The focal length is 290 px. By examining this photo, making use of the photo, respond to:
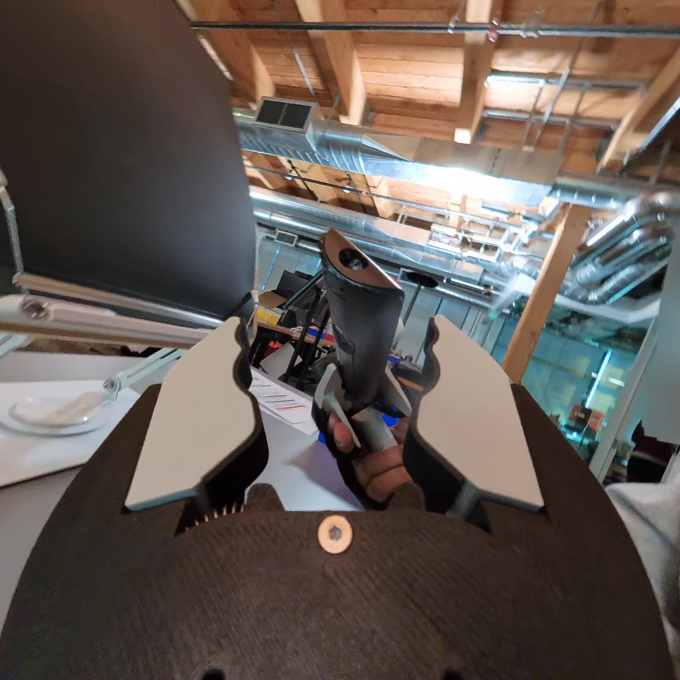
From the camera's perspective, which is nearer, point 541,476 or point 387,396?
point 541,476

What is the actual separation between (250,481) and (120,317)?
0.215 meters

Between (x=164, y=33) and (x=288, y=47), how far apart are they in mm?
3747

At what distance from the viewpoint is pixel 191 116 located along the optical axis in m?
0.343

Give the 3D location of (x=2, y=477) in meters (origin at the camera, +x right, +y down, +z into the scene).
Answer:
(-0.248, 0.101, 0.210)

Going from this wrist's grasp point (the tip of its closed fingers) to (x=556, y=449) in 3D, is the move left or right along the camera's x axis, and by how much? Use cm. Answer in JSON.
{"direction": "right", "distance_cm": 5.3}

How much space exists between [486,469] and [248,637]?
0.053m

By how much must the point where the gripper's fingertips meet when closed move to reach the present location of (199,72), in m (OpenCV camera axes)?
(-0.189, -0.354, 0.243)

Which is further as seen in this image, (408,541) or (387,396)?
(387,396)

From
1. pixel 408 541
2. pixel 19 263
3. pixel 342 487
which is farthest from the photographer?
pixel 342 487

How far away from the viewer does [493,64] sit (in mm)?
2356

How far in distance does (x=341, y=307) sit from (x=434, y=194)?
16.406ft

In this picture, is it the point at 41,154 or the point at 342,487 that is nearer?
the point at 41,154

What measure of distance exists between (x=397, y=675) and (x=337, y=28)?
115.37 inches

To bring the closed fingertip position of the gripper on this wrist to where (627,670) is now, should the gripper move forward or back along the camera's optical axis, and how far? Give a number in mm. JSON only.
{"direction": "back", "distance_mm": 105}

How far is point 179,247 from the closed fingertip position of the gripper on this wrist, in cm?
23.7

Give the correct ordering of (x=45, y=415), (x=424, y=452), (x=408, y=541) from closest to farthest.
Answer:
(x=408, y=541)
(x=424, y=452)
(x=45, y=415)

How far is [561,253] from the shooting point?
2646mm

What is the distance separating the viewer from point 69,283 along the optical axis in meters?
0.202

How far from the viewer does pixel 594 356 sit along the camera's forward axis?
496.0cm

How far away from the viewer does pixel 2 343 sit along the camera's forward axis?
0.701 ft

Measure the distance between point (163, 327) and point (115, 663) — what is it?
0.258m

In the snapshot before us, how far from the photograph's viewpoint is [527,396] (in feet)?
0.273

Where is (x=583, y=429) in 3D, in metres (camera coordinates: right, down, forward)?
(3.519, 1.296, 4.117)

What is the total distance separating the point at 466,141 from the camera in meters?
2.738

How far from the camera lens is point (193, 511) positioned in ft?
0.197

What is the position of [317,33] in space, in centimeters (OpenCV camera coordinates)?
(-18.3, -246.2, 229.2)
